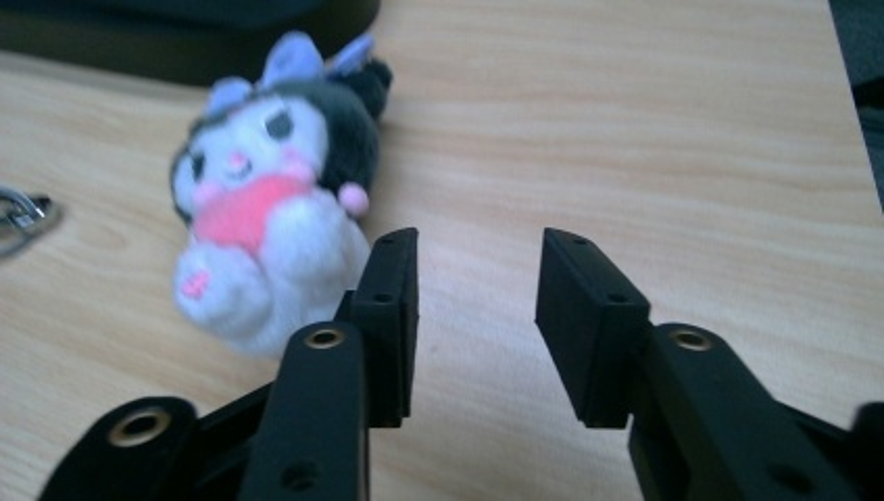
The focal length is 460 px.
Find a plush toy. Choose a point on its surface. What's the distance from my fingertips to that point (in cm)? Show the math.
Where the fingertips would meet: pixel (477, 276), depth ≈ 11.2 cm
Plush toy: pixel (274, 163), depth ≈ 13.7 cm
Forward = object depth - fingertip depth = 13.7 - 11.2 = 2.5 cm
Right of the fingertips ≈ -5.9 cm
Down from the fingertips ≈ -3.3 cm
Total distance = sqrt(forward^2 + right^2 + down^2) = sqrt(2.5^2 + (-5.9)^2 + (-3.3)^2) = 7.2 cm
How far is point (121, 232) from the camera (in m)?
0.18
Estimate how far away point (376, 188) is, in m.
0.19
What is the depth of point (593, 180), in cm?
18.5
